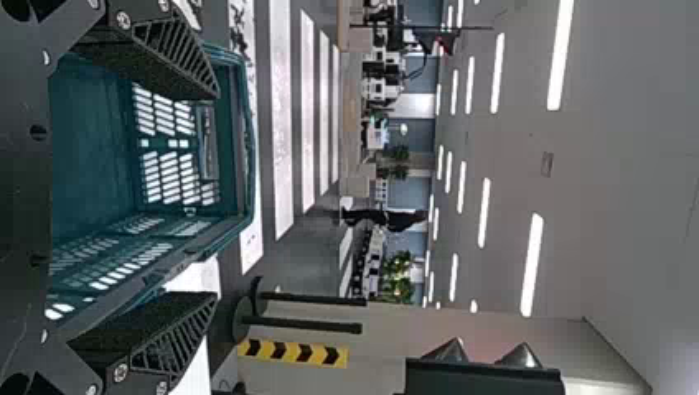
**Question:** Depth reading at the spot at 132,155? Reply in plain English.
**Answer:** Measured from the camera, the spot at 132,155 is 0.44m away.

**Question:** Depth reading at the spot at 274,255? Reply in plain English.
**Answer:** Measured from the camera, the spot at 274,255 is 3.27m away.

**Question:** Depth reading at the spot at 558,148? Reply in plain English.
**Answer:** Measured from the camera, the spot at 558,148 is 3.59m away.

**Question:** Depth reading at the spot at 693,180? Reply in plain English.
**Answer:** Measured from the camera, the spot at 693,180 is 1.95m away.

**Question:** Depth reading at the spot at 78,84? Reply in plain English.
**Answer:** Measured from the camera, the spot at 78,84 is 0.37m away.

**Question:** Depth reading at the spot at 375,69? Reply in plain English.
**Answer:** Measured from the camera, the spot at 375,69 is 8.68m away.

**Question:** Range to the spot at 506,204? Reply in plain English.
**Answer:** The camera depth at the spot at 506,204 is 5.11m.

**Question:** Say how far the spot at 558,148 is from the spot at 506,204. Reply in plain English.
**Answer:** As the crow flies, the spot at 558,148 to the spot at 506,204 is 1.64m.

